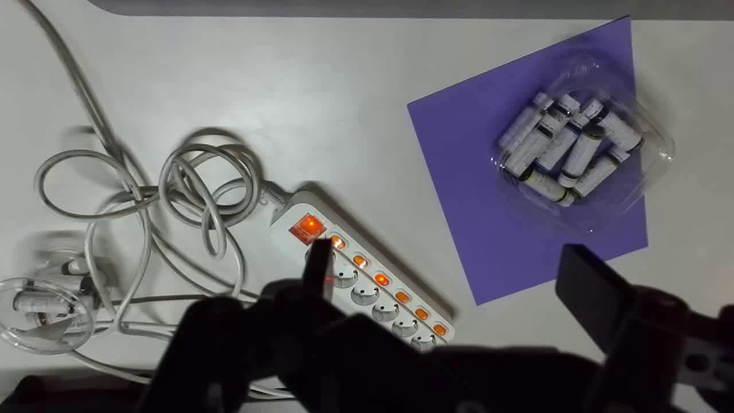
Euclidean distance the surface at [254, 52] to the surface at [409, 228]: 288 millimeters
Euclidean distance the surface at [189, 132] to the surface at [244, 28]: 134 millimeters
Euclidean distance the surface at [16, 284] to the surface at [257, 170]: 313 millimeters
the surface at [16, 284] z distance from camera: 499 millimeters
the surface at [254, 52] z distance from camera: 452 millimeters
camera depth of the surface at [244, 28]: 440 millimeters
the surface at [459, 174] distance from lens: 537 millimeters
